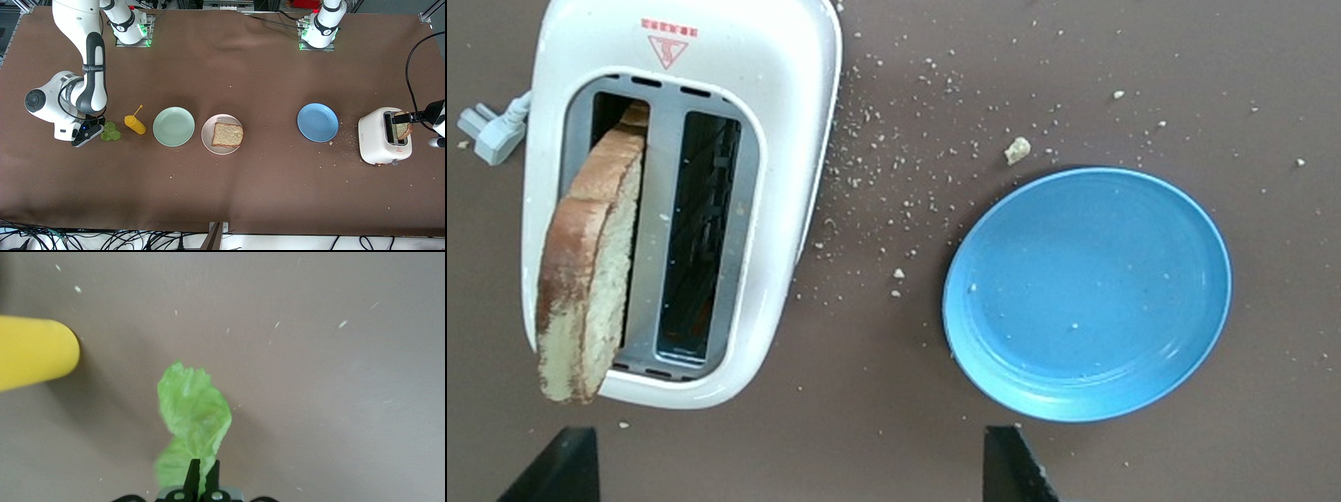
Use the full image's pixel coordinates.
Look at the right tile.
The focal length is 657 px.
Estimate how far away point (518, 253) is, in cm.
48.7
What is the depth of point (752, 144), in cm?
28.8
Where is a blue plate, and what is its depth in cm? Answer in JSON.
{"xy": [1086, 291], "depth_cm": 47.1}
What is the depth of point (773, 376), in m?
0.51
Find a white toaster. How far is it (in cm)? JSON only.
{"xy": [779, 83], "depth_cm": 27.7}
